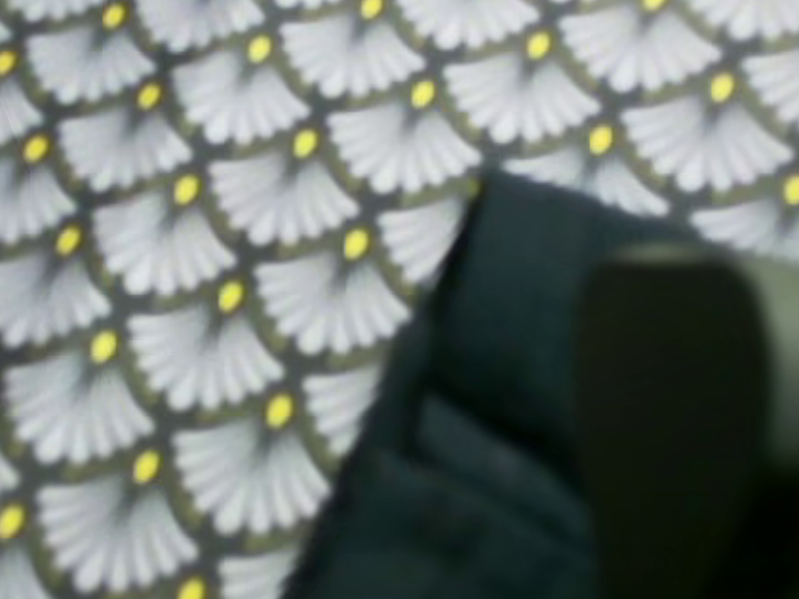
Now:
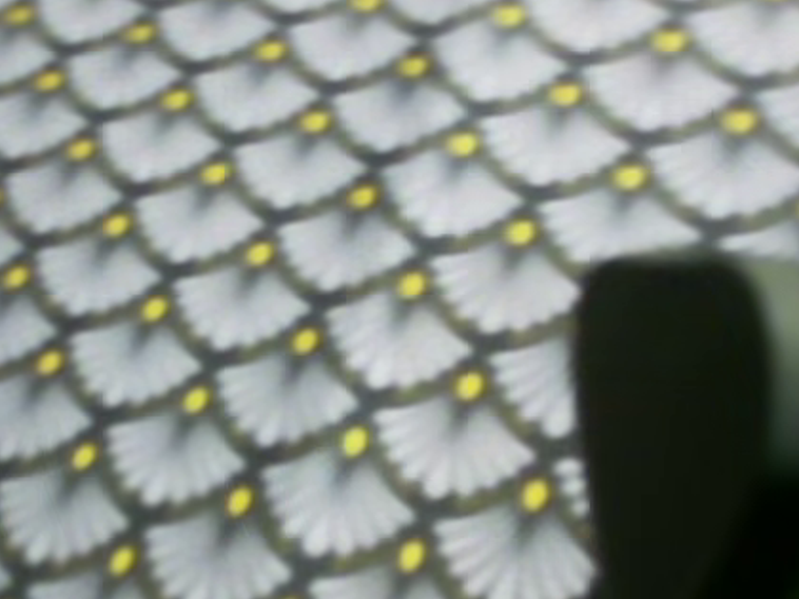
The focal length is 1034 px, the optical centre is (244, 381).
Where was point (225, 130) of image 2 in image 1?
[13, 15]
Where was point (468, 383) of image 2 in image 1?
[224, 292]
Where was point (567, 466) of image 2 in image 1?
[312, 383]
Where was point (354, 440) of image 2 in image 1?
[101, 344]
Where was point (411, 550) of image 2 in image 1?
[143, 461]
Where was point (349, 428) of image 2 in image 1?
[96, 332]
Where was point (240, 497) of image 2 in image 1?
out of view
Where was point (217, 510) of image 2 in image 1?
out of view
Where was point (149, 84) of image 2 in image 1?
out of view
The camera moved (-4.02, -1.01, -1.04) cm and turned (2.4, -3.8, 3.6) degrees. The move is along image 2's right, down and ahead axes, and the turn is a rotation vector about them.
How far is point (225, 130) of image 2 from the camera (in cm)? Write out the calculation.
Match in image 1: (13, 15)
Lens distortion: small
Without the rotation = (13, 15) rotated by (-2.4, 3.8, -3.6) degrees = (66, 80)
Shift in x = 66 − 225 = -159 px
Pixels from centre = 66 − 244 = -178 px
Depth = (focal length × move right − pixels from centre × move ahead) ÷ shift = (1034 × (-4.02) − (-178) × (-1.04)) ÷ (-159) = (-4156.68 − 185.12) ÷ (-159) = -4341.8 ÷ (-159) = 27.3 cm
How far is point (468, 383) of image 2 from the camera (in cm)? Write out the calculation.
Match in image 1: (224, 292)
Lens distortion: small
Without the rotation = (224, 292) rotated by (-2.4, 3.8, -3.6) degrees = (288, 335)
Shift in x = 288 − 468 = -180 px
Pixels from centre = 288 − 244 = 44 px
Depth = (focal length × move right − pixels from centre × move ahead) ÷ shift = (1034 × (-4.02) − 44 × (-1.04)) ÷ (-180) = (-4156.68 − (-45.76)) ÷ (-180) = -4110.92 ÷ (-180) = 22.8 cm
